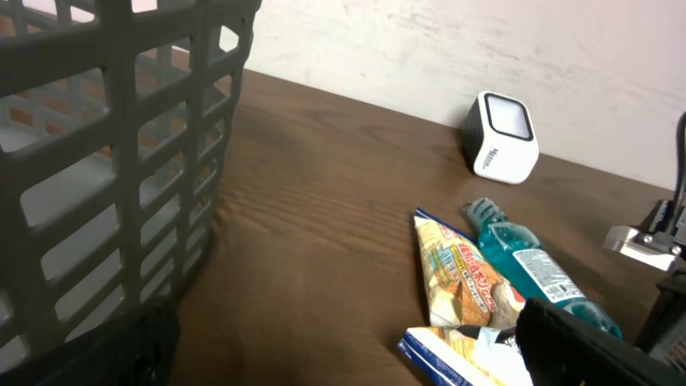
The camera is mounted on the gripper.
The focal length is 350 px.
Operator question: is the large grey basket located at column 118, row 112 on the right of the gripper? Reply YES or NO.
NO
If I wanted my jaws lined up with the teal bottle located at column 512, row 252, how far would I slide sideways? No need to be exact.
right by 6 inches
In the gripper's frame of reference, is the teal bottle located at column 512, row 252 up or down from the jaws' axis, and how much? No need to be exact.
down by 5 inches
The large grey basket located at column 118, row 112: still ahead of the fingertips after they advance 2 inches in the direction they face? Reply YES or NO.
NO
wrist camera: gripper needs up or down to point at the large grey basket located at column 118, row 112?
up
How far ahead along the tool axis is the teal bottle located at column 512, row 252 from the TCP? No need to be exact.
about 8 inches
